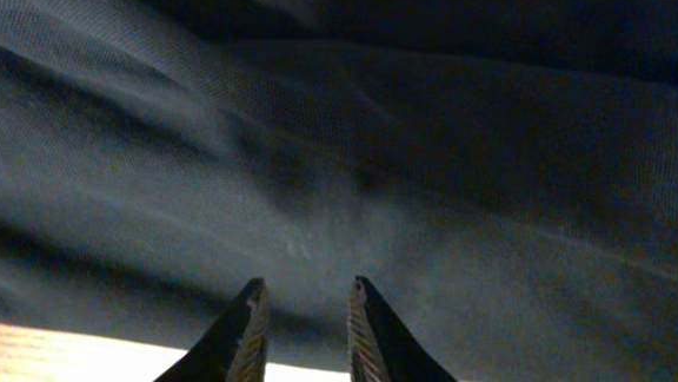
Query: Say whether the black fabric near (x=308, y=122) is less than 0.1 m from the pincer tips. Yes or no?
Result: Yes
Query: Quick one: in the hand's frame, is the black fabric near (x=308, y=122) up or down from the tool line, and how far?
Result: Up by 0.037 m
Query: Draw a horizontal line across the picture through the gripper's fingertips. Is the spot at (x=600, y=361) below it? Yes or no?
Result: Yes
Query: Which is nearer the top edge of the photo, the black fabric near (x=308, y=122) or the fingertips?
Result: The black fabric near (x=308, y=122)
